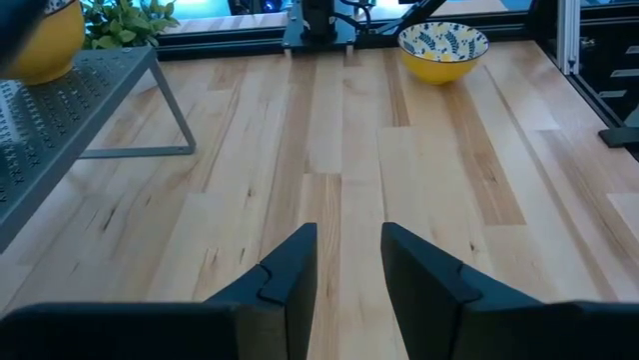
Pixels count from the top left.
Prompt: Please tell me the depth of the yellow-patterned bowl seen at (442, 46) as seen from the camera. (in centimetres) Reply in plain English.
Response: The distance from the camera to the yellow-patterned bowl seen at (442, 46) is 49 cm.

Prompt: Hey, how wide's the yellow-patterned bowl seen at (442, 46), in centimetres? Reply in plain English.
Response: The real width of the yellow-patterned bowl seen at (442, 46) is roughly 11 cm.

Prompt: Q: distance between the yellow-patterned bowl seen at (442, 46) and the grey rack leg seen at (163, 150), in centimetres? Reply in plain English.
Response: From the yellow-patterned bowl seen at (442, 46) to the grey rack leg seen at (163, 150) it is 43 cm.

